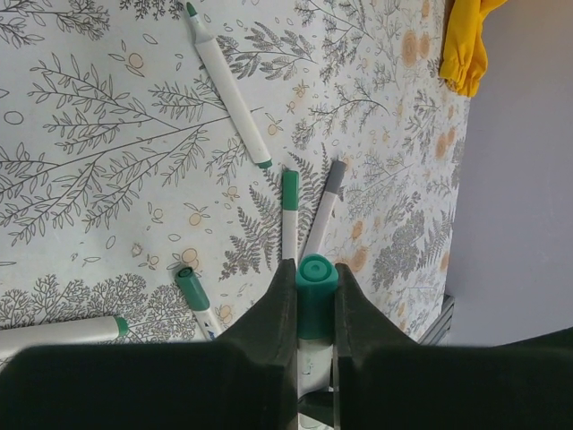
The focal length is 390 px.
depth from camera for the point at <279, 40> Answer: 0.275 m
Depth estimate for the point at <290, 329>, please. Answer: 0.084 m
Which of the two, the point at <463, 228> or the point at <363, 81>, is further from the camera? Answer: the point at <463, 228>
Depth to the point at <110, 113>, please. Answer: 0.202 m
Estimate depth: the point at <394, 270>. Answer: 0.520 m
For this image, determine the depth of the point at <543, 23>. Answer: 0.557 m
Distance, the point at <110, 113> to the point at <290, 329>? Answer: 0.166 m
